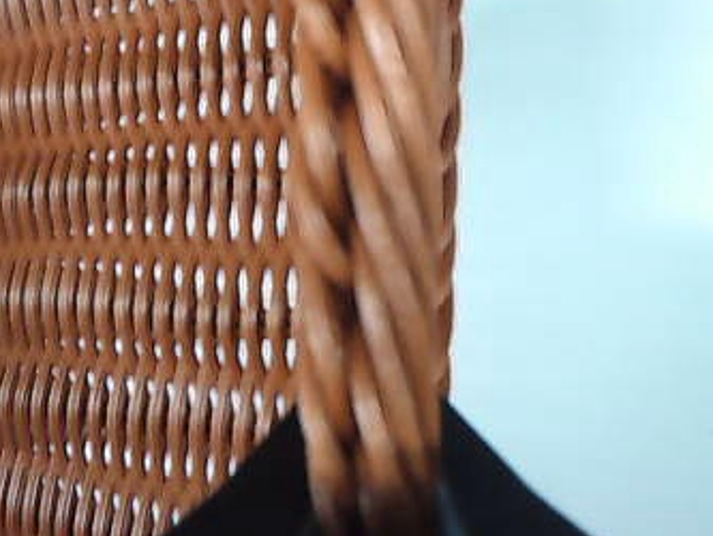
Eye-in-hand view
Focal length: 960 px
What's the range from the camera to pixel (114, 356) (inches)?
8.2 in
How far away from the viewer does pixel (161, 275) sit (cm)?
20.3 cm
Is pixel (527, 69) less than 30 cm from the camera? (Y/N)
N
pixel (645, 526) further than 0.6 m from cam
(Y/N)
N
